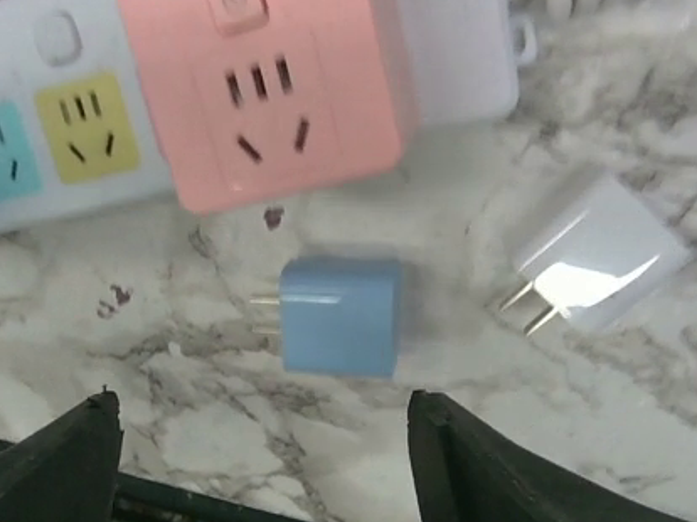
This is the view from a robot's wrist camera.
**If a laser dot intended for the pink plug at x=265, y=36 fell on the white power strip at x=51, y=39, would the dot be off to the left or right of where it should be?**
left

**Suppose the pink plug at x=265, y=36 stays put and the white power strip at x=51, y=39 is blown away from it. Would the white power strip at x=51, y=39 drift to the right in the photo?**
no

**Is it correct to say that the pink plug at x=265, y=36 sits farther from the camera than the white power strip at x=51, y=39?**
no

